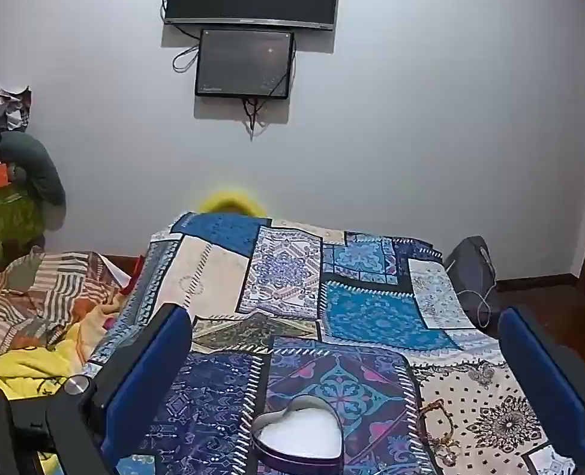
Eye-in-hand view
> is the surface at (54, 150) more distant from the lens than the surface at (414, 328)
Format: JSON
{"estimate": true}
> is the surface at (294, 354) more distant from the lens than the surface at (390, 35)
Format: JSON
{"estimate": false}
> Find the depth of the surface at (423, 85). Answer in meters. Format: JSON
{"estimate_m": 1.52}
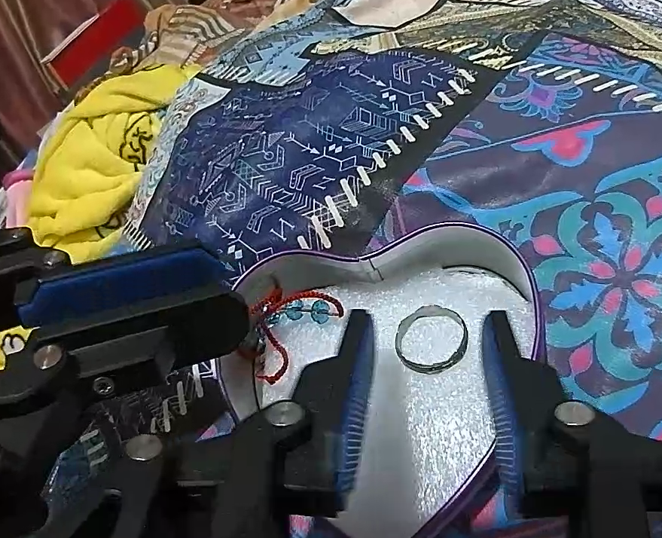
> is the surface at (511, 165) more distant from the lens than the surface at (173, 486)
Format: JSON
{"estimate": true}
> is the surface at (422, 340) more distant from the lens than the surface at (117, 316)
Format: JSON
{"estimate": true}
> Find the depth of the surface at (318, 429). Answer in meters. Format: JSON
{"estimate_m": 0.08}
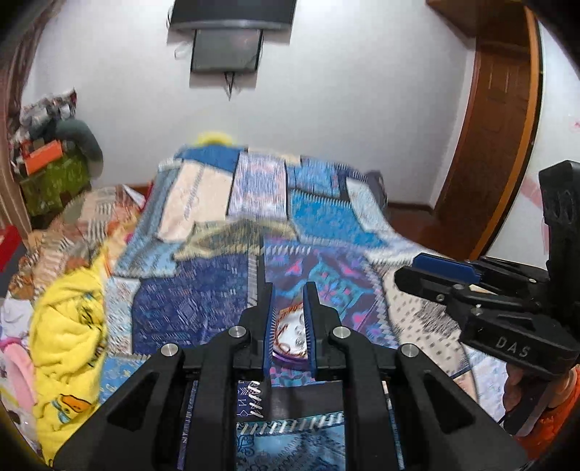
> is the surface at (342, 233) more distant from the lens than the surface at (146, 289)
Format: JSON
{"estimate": true}
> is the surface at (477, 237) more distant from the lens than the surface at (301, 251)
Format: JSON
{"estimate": true}
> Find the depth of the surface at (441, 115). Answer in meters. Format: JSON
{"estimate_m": 1.47}
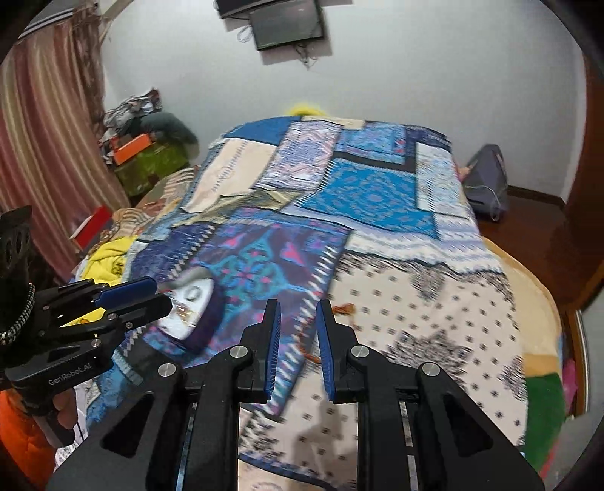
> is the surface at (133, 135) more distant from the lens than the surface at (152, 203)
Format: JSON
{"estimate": true}
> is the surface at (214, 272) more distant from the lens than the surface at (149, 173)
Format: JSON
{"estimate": false}
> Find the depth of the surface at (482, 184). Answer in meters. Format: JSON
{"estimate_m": 0.93}
